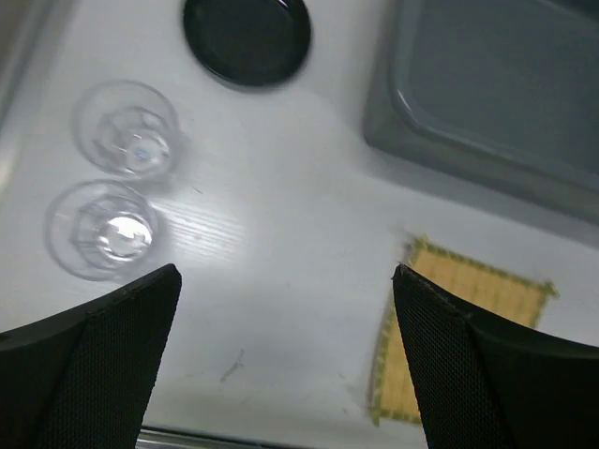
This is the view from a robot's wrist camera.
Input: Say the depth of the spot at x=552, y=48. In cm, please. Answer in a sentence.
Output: Looking through the camera, the spot at x=552, y=48 is about 53.5cm away.
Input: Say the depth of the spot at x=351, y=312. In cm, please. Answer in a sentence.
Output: Looking through the camera, the spot at x=351, y=312 is about 42.9cm away.
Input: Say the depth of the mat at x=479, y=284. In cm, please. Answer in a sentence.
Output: Looking through the camera, the mat at x=479, y=284 is about 47.4cm away.
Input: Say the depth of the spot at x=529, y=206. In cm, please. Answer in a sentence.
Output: Looking through the camera, the spot at x=529, y=206 is about 50.7cm away.
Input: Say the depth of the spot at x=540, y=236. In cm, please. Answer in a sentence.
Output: Looking through the camera, the spot at x=540, y=236 is about 50.8cm away.
